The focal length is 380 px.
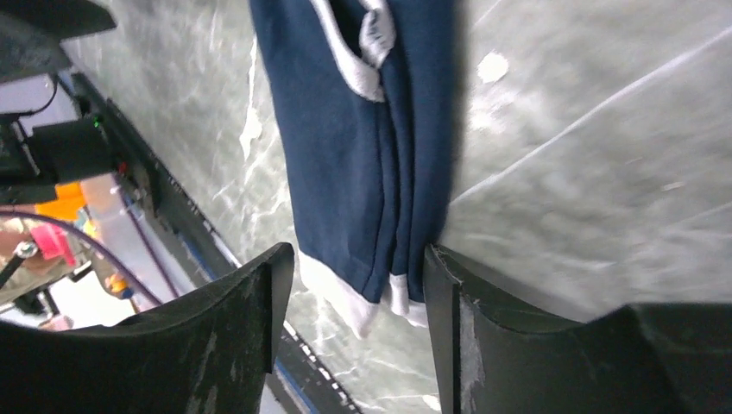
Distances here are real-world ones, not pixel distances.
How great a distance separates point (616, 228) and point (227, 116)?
0.694 ft

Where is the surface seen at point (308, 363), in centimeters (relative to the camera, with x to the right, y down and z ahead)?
(-4.8, 11.7, 27.6)

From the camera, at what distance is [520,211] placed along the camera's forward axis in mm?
120

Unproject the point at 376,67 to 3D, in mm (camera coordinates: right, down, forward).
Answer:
(1, -45, 123)

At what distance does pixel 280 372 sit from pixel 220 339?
0.871 ft

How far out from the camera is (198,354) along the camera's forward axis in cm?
6.8

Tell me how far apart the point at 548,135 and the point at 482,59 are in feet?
0.097

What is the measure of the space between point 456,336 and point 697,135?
7.1 centimetres

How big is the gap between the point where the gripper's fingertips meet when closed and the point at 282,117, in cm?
6.9

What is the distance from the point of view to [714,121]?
8.1cm

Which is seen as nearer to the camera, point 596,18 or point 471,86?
point 596,18

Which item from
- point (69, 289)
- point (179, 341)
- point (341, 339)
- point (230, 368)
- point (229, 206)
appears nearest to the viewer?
point (179, 341)

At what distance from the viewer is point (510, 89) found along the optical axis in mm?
109

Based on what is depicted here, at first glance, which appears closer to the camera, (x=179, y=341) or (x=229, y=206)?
(x=179, y=341)

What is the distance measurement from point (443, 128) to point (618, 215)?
0.056m

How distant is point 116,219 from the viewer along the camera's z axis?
23.10 inches

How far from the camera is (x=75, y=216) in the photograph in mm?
805

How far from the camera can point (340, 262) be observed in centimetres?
17.3

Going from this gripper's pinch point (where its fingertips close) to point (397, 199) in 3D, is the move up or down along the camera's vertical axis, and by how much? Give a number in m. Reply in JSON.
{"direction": "up", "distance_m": 0.021}

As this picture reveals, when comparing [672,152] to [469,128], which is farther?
[469,128]

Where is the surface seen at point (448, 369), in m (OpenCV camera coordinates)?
(0.020, 0.043, 0.098)

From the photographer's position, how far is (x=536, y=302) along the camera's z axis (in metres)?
0.127

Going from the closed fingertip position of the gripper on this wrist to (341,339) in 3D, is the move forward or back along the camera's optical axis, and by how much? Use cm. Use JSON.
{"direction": "forward", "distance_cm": 8.1}

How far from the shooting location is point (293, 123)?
163 mm

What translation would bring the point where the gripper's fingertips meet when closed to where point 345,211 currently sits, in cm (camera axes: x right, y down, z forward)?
(-0.6, -1.6, 0.8)

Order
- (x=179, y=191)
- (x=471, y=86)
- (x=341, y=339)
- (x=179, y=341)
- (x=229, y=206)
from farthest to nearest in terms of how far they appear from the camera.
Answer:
(x=179, y=191) > (x=229, y=206) > (x=341, y=339) > (x=471, y=86) > (x=179, y=341)

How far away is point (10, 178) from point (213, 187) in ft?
0.678
